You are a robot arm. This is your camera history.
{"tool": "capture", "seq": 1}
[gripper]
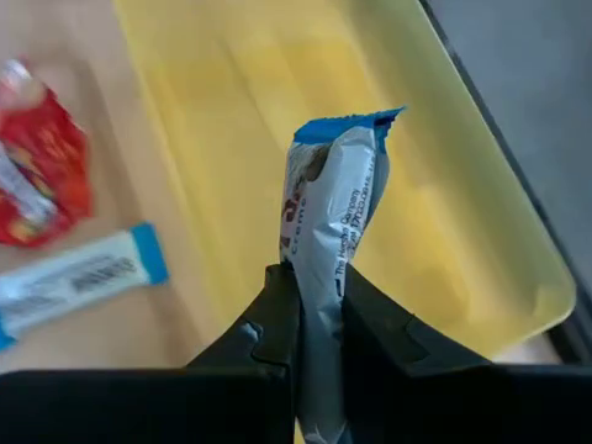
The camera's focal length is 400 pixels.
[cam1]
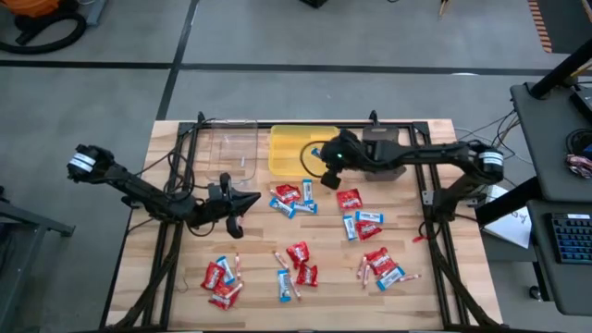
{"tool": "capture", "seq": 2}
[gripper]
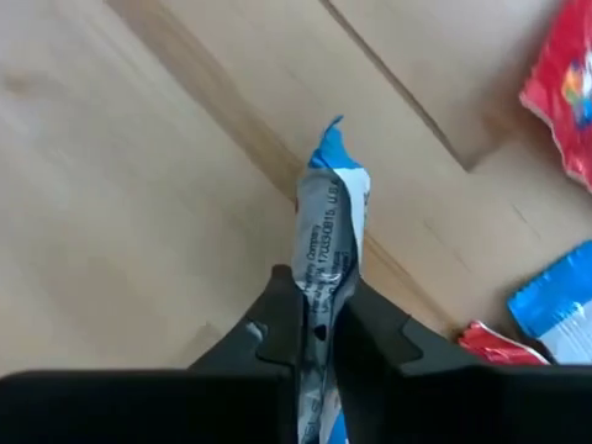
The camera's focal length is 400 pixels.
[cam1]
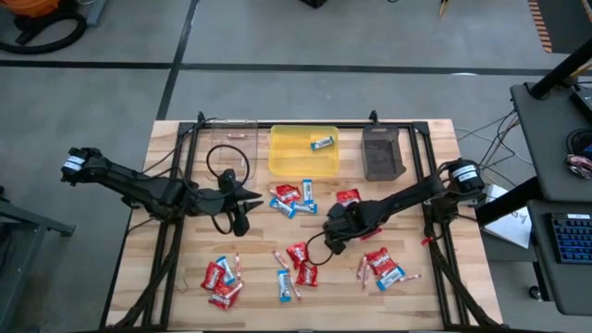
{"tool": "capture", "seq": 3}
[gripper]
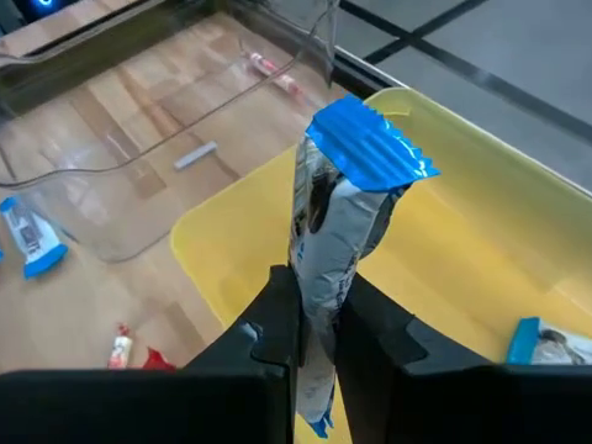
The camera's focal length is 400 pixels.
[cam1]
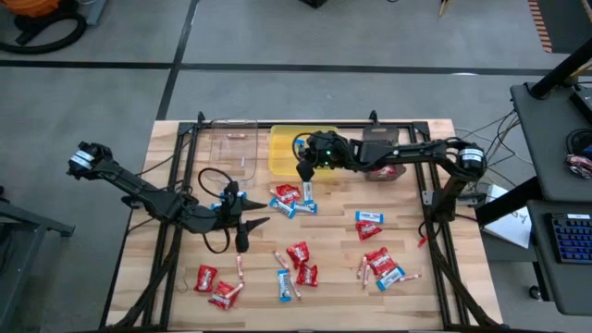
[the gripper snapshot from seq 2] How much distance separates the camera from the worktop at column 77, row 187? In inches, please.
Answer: 5 inches
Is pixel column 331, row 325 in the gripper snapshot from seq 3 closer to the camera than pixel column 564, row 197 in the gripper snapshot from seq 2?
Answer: Yes
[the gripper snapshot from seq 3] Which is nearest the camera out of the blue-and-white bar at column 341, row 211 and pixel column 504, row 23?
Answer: The blue-and-white bar at column 341, row 211
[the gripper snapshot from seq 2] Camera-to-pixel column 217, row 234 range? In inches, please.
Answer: 5 inches
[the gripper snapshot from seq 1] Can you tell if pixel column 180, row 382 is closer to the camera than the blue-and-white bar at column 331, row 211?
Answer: Yes
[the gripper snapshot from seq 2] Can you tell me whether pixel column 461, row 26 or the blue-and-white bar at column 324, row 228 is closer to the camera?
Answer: The blue-and-white bar at column 324, row 228
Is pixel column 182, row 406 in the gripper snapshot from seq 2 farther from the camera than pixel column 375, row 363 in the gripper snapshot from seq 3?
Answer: No
